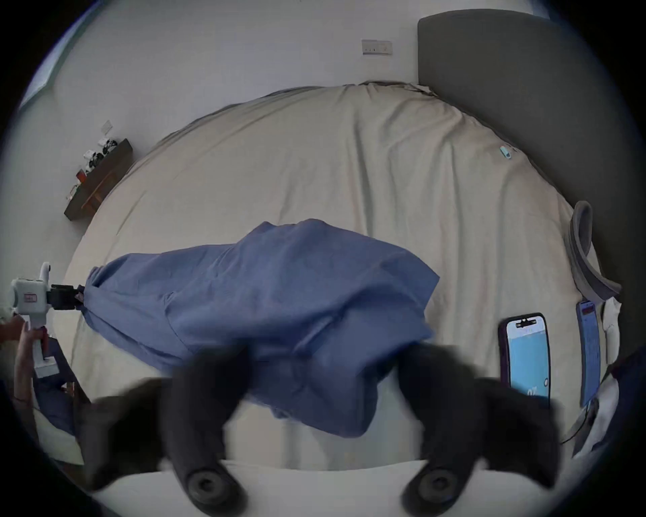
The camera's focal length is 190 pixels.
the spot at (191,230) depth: 0.249 meters
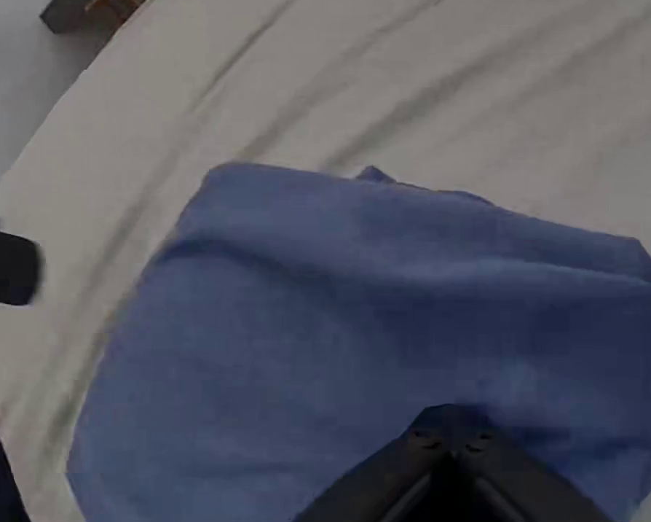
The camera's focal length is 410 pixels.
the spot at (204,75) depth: 0.410 meters
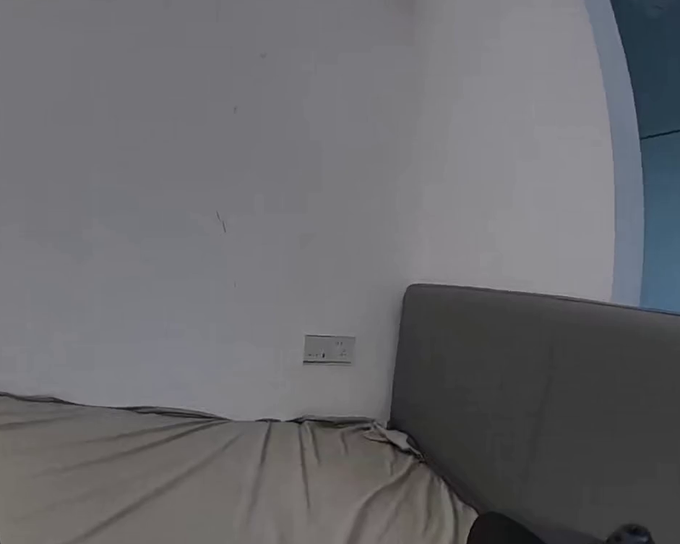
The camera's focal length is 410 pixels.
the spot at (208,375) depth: 1.281 meters
